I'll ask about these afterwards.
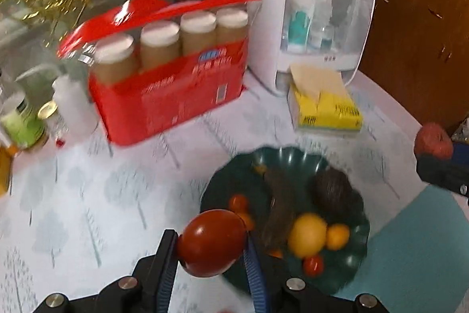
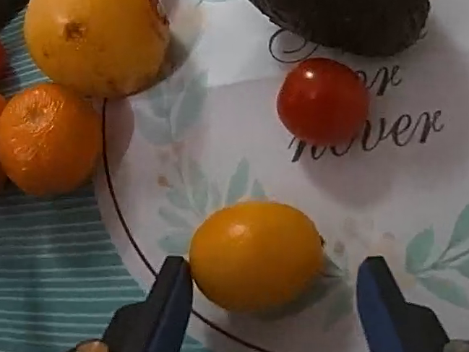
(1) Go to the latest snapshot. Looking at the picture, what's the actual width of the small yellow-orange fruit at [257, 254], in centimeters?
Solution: Measured across, the small yellow-orange fruit at [257, 254] comes to 3.7 centimetres.
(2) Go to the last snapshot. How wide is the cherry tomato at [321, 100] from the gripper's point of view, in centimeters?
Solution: The cherry tomato at [321, 100] is roughly 2.8 centimetres across.
